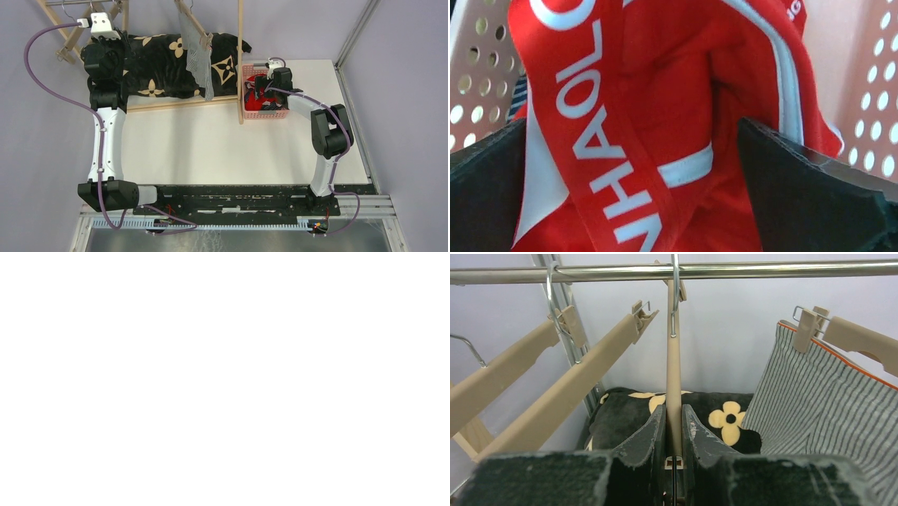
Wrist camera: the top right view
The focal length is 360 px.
- fingertip-to-red underwear located at (653, 49) distance: 3.5 cm
